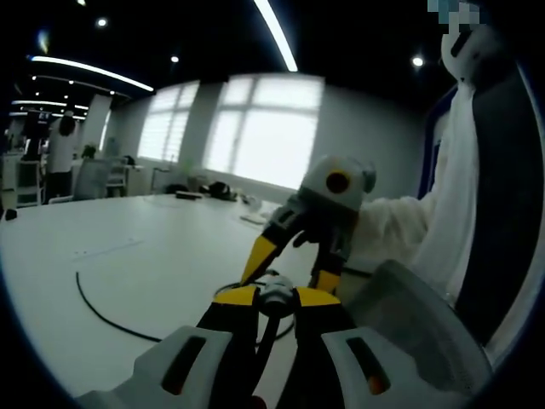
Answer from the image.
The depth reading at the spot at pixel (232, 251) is 0.6 meters.
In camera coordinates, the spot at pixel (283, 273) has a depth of 0.6 meters.
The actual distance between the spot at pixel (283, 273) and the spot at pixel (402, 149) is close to 2.4 meters.
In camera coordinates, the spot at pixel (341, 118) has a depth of 2.1 meters.
